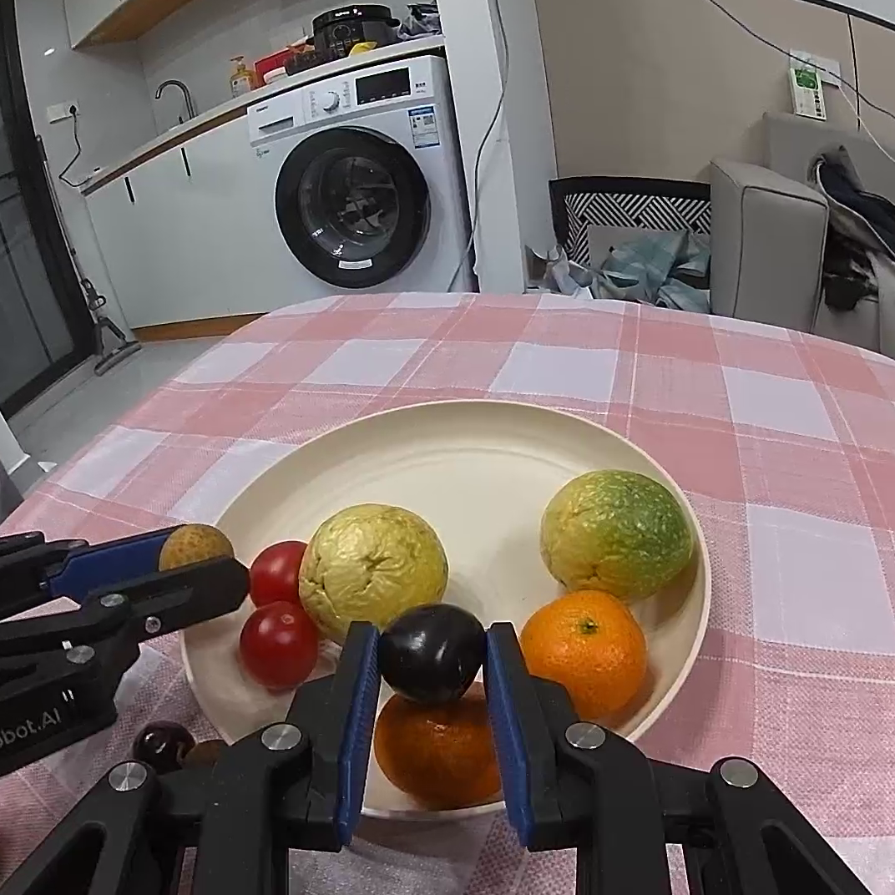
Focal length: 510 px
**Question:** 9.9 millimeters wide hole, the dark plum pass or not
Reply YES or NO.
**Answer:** NO

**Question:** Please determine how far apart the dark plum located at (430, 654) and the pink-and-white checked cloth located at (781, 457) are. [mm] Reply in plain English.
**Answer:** Roughly 233 millimeters.

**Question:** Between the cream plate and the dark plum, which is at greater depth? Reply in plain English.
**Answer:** Looks like the cream plate.

